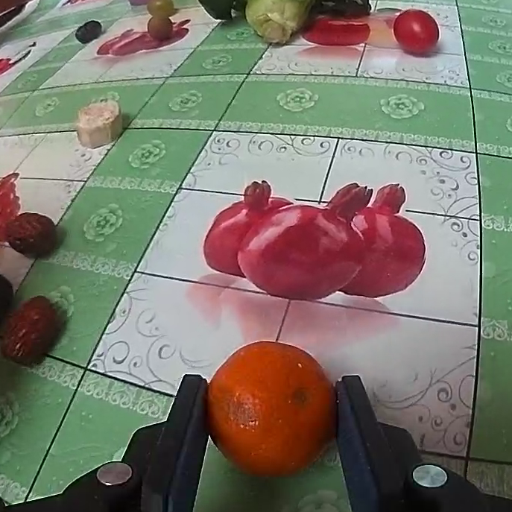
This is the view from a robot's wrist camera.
**Starting a slow upward pan at the bottom of the picture, which would a viewer see before the other: the orange near (271, 399) or the beige chunk?**
the orange

**Suppose the frame were flipped horizontally; would the beige chunk then be rightward of the orange near (271, 399)?**
yes

**If a robot misplaced the orange near (271, 399) onto the beige chunk's location, which direction in the image fixes it, left or right?**
right

